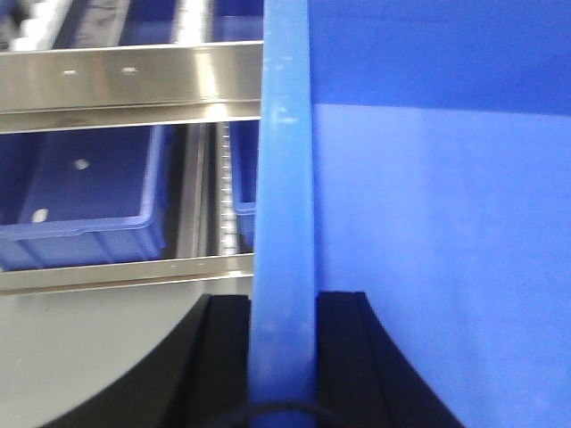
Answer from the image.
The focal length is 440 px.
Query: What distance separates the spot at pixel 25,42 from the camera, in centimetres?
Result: The depth is 42.0 centimetres.
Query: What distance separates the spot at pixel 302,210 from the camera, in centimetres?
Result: The depth is 12.2 centimetres.
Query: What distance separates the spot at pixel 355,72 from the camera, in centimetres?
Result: The depth is 29.8 centimetres.
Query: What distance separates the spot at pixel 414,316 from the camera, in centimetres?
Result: The depth is 27.1 centimetres.
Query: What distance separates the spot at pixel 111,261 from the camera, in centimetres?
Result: The depth is 87.4 centimetres.
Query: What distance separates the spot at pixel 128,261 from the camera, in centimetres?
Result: The depth is 88.1 centimetres.
